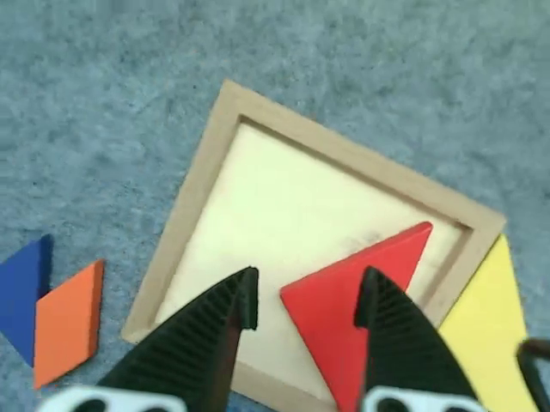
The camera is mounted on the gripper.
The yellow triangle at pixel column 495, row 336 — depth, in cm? About 16.2 cm.
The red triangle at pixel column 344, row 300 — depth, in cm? About 16.2 cm.
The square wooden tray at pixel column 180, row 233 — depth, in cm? About 16.3 cm.
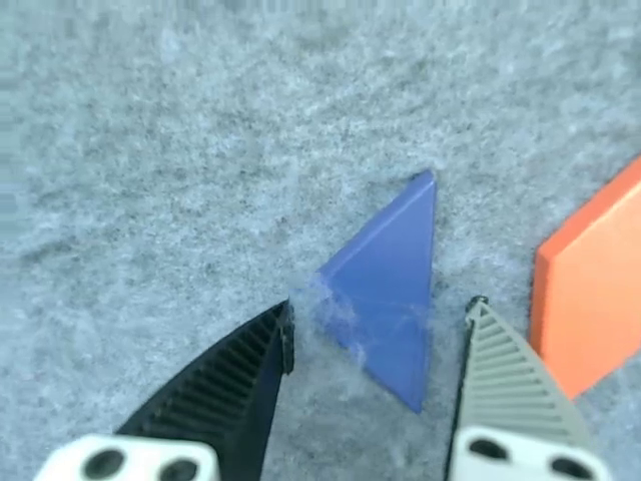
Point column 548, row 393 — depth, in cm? About 8.6 cm.
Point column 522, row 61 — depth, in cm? About 10.1 cm.
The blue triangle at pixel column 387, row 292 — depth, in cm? About 11.2 cm.
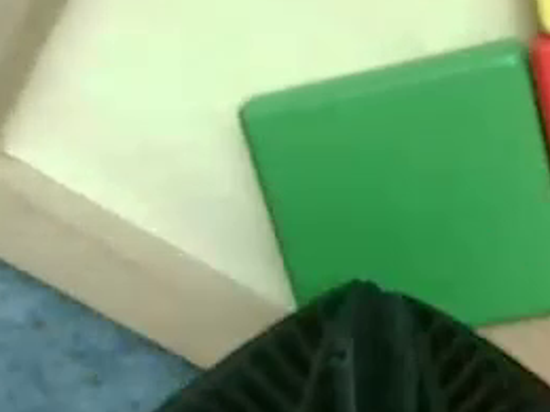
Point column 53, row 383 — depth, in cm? About 14.8 cm.
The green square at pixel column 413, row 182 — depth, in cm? About 11.5 cm.
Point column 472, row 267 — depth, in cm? About 11.8 cm.
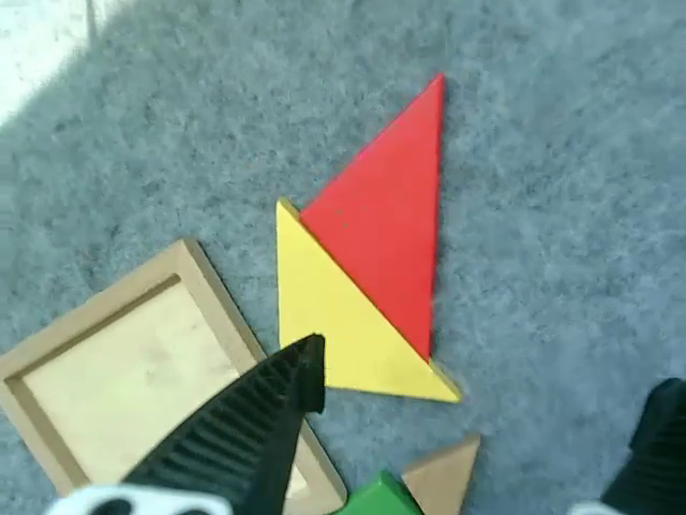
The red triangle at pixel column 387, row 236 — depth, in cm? About 16.9 cm.
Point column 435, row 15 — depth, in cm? About 15.7 cm.
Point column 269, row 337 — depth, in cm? About 19.3 cm.
